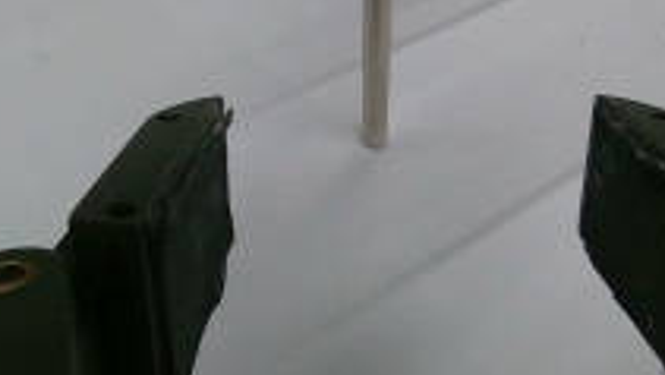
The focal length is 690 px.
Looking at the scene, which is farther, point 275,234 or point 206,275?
point 275,234

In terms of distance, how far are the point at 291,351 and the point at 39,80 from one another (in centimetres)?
9.0

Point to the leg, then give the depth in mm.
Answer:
(379, 20), 139 mm

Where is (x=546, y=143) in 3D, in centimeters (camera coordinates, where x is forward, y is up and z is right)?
(17.4, 1.1, 5.5)

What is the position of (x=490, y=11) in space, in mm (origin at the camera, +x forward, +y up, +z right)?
(196, 52, 46)

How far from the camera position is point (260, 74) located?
0.577ft

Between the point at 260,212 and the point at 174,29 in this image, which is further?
the point at 174,29

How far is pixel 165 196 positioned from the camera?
0.077 metres

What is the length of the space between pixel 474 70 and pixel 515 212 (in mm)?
44

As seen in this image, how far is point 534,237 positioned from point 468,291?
0.88 inches

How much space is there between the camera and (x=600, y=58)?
0.191 meters

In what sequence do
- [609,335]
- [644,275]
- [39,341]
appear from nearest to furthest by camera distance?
1. [39,341]
2. [644,275]
3. [609,335]

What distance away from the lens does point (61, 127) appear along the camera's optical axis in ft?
0.532

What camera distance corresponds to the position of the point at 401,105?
0.175m

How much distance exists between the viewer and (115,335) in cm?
7.6

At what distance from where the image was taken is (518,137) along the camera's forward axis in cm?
17.4

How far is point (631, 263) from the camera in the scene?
91 mm
